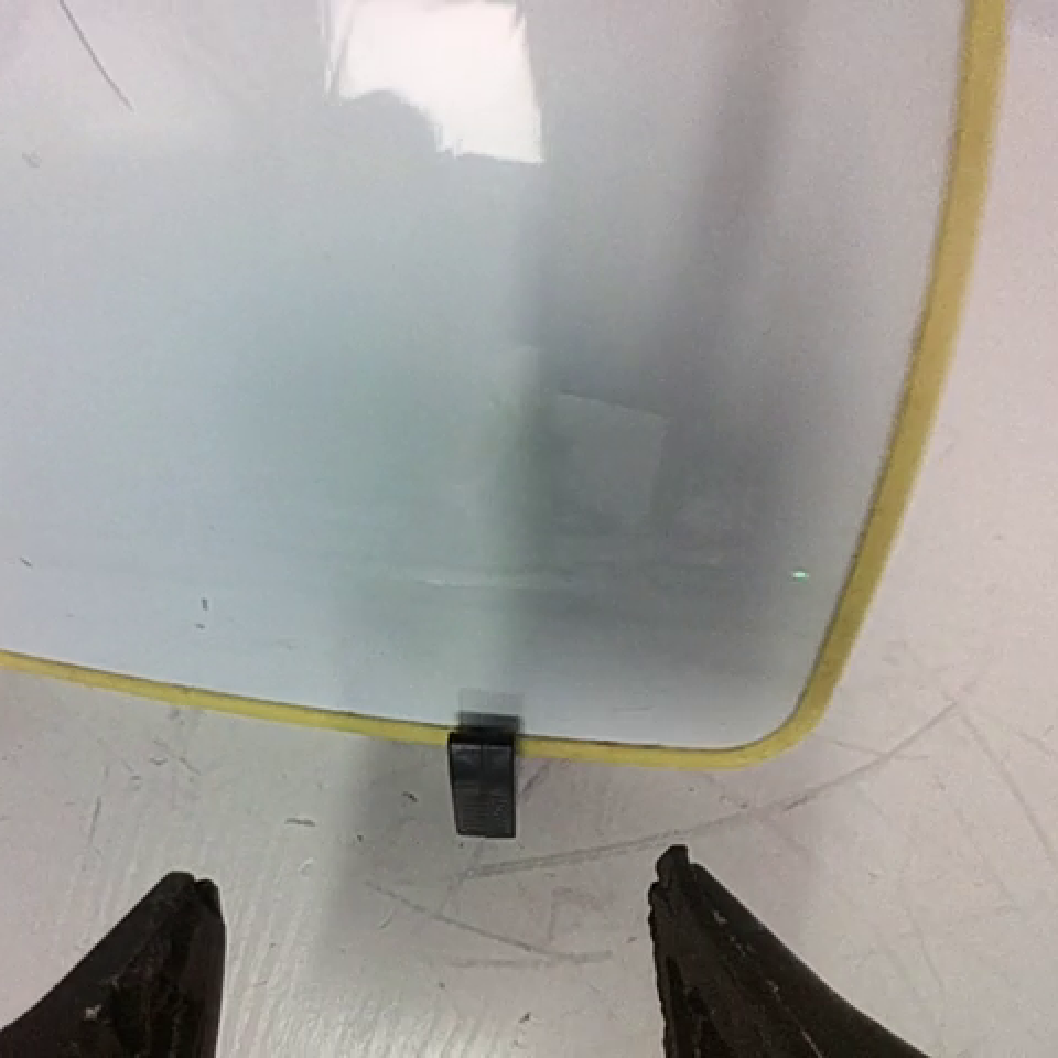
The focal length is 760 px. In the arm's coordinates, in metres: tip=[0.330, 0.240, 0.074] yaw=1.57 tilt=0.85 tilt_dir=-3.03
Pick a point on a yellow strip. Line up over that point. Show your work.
Yellow strip: pixel (889, 508)
Going straight down, the gripper lands at: (482, 872)
Error right in the image ~ 0.075 m
Error up in the image ~ 0.057 m
Image right, in the arm's axes = (cos(yaw), sin(yaw)) = (cos(1.57), sin(1.57)) = (0.001, 1.000)
Image up, in the arm's axes = (-sin(yaw), cos(yaw)) = (-1.000, 0.001)
Move = error right * image right + error up * image up = 0.075 * (0.001, 1.000) + 0.057 * (-1.000, 0.001) = (-0.057, 0.075) m
Goal = tip + move = (0.330, 0.240) + (-0.057, 0.075) = (0.273, 0.315) m
Distance to move = sqrt((-0.057)**2 + 0.075**2) = 0.094 m
Already lined up (within 0.02 m)? 0.094 >= 0.02, so no
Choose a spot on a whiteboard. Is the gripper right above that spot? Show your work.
Whiteboard: pixel (397, 362)
Going straight down, the gripper lands at: (482, 872)
Error right in the image ~ -0.004 m
Error up in the image ~ 0.078 m
Image right, in the arm's axes = (cos(yaw), sin(yaw)) = (cos(1.57), sin(1.57)) = (0.001, 1.000)
Image up, in the arm's axes = (-sin(yaw), cos(yaw)) = (-1.000, 0.001)
Move = error right * image right + error up * image up = -0.004 * (0.001, 1.000) + 0.078 * (-1.000, 0.001) = (-0.078, -0.004) m
Goal = tip + move = (0.330, 0.240) + (-0.078, -0.004) = (0.252, 0.236) m
Distance to move = sqrt((-0.078)**2 + (-0.004)**2) = 0.078 m
Lined up (within 0.02 m)? 0.078 >= 0.02, so no
